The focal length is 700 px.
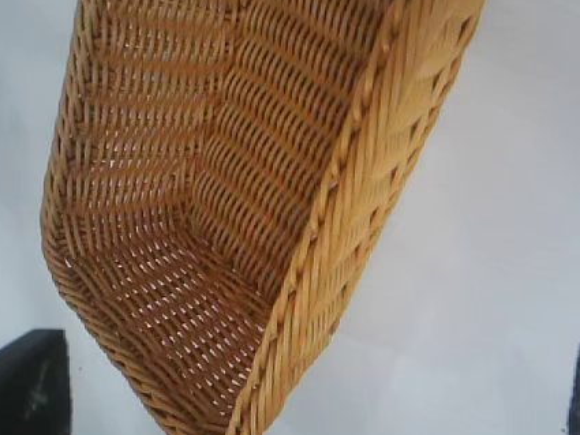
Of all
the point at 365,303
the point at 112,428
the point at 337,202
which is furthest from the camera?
the point at 112,428

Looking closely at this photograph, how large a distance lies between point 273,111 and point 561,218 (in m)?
0.160

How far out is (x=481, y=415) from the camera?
309mm

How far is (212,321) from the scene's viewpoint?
14.82 inches

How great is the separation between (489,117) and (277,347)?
0.127 metres

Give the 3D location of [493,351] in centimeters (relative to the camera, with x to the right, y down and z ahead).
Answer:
(8.8, 5.8, 30.1)

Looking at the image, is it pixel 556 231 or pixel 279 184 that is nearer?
pixel 556 231

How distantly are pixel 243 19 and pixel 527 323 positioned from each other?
21.1 cm

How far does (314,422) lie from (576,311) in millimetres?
166

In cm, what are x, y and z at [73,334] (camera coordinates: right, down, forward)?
(-16.6, 9.0, 55.0)

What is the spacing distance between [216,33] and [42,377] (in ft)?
0.954

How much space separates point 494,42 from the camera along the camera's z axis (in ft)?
0.920

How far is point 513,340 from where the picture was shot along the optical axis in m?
0.293

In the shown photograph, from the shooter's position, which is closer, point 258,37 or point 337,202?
point 337,202

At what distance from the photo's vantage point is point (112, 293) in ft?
1.234

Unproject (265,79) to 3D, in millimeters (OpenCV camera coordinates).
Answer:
(-13, -73, 368)

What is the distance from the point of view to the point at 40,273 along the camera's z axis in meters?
0.579

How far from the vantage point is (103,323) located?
36.4 cm

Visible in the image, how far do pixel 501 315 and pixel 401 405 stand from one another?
0.245 feet

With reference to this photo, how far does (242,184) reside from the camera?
390mm

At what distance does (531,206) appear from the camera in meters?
0.279

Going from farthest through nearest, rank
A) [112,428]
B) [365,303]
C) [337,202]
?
[112,428] > [365,303] > [337,202]

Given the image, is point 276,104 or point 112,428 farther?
point 112,428
